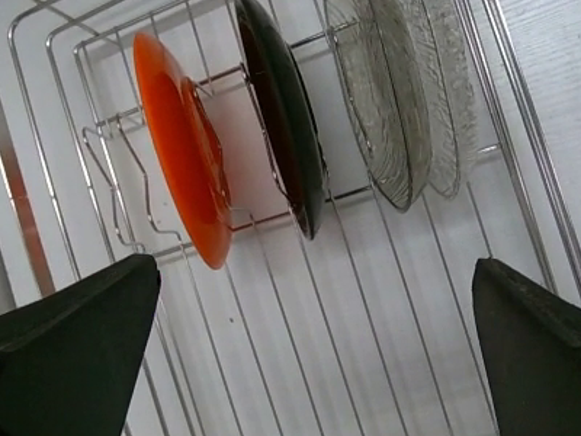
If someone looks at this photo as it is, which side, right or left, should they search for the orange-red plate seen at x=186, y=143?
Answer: left
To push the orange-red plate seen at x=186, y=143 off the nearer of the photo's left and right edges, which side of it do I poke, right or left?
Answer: right
